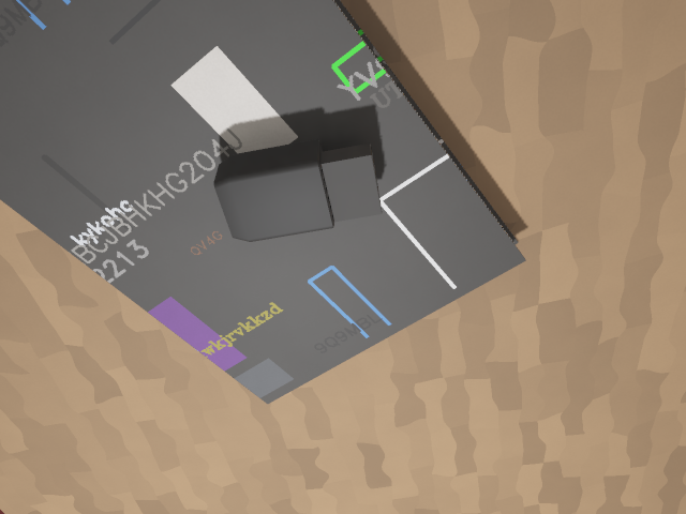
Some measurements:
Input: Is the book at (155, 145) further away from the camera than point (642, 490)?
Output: No
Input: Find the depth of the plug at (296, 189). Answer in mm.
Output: 212 mm
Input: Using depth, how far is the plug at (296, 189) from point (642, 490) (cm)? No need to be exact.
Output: 32 cm
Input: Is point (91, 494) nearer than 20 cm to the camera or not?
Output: No
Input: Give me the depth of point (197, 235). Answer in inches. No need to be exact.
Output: 10 in
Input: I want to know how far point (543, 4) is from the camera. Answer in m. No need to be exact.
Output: 0.21 m
